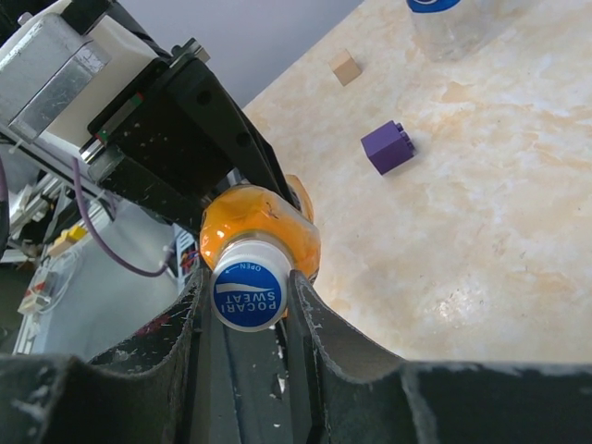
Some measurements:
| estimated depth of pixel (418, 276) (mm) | 347 |
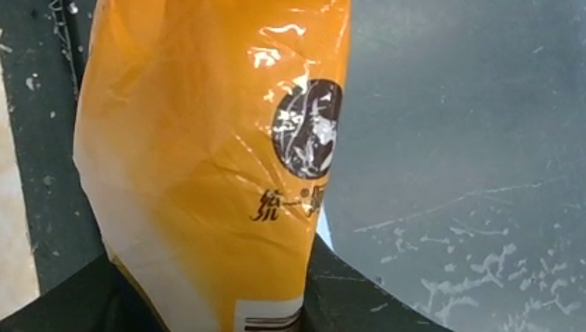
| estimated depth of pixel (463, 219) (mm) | 430 |
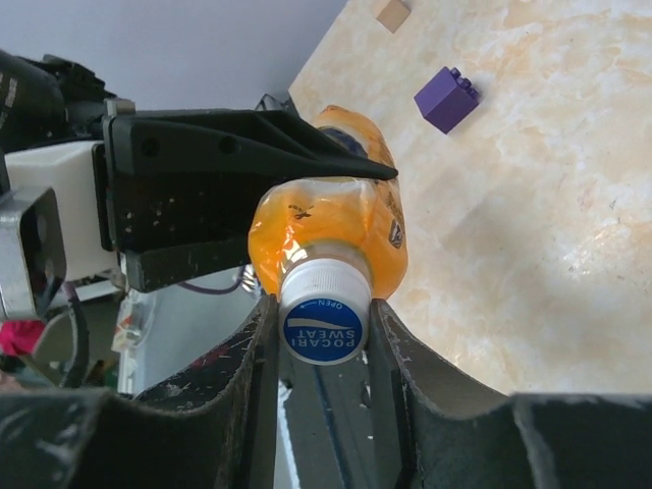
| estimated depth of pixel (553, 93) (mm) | 317 |
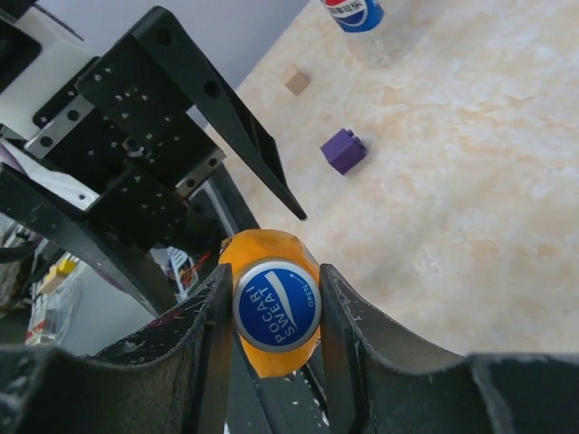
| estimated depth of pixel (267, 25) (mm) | 747 |
